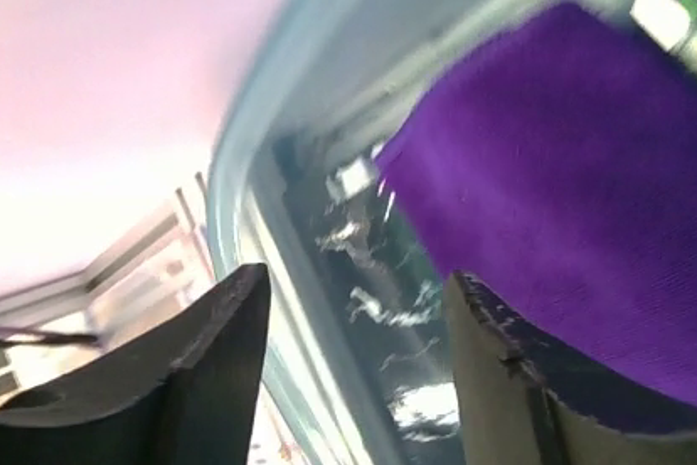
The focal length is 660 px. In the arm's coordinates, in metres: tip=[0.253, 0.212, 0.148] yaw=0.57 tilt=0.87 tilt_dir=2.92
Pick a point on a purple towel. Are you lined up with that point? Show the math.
Purple towel: at (566, 169)
Going straight down, the gripper lands at: (591, 178)
Error right in the image ≈ -0.009 m
Error up in the image ≈ 0.002 m
Image right, in the arm's axes = (cos(yaw), sin(yaw)) = (cos(0.57), sin(0.57)) = (0.842, 0.540)
Image up, in the arm's axes = (-sin(yaw), cos(yaw)) = (-0.540, 0.842)
Move = error right * image right + error up * image up = -0.009 * (0.842, 0.540) + 0.002 * (-0.540, 0.842) = (-0.009, -0.003) m
Goal = tip + move = (0.253, 0.212) + (-0.009, -0.003) = (0.244, 0.209) m
Distance to move = sqrt((-0.009)^2 + (-0.003)^2) = 0.009 m
Lined up (within 0.02 m)? 0.009 < 0.02, so yes
